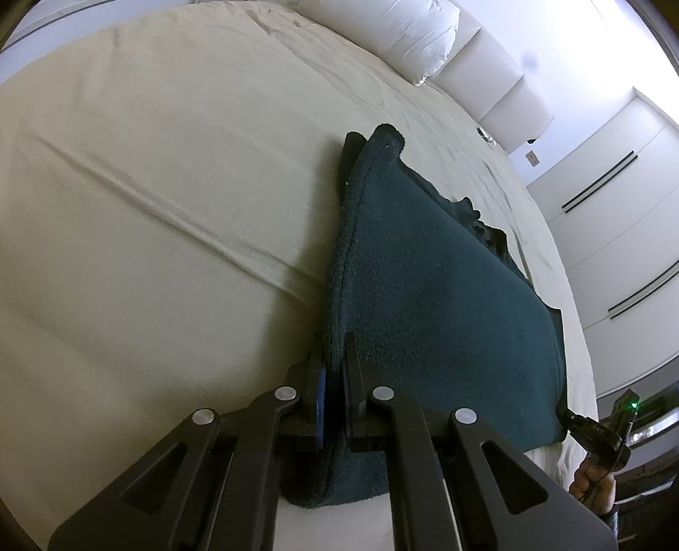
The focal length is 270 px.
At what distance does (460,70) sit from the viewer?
45.49 inches

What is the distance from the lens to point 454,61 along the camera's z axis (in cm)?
111.0

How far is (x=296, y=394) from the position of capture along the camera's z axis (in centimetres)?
7.4

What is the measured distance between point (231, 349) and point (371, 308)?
0.071 m

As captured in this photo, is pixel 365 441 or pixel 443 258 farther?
pixel 443 258

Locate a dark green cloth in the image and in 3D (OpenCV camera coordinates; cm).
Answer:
(432, 296), at (6.1, 1.4, 16.9)

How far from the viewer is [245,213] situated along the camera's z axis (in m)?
0.132

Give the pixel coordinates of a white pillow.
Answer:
(396, 28)

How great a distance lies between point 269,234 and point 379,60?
36.56 inches

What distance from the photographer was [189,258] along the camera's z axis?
0.104 metres

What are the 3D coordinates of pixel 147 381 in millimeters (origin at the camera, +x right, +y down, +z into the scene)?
(-69, 38, 73)

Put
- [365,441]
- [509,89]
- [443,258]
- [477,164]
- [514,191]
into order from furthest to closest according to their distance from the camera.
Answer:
[509,89]
[514,191]
[477,164]
[443,258]
[365,441]

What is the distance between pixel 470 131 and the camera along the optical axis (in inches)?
37.76

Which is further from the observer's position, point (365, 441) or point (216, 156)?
point (216, 156)

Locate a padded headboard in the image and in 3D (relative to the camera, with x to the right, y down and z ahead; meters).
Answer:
[501, 81], at (1.057, -1.253, 1.160)

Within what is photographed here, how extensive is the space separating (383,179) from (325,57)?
0.385 meters

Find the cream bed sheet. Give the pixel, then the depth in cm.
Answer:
(146, 166), 10.6 cm

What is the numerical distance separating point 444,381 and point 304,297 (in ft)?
0.332

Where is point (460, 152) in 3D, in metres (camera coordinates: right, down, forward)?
(0.301, -0.304, 0.569)

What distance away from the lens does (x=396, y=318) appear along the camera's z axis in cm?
14.4

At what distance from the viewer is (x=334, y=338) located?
0.358 ft
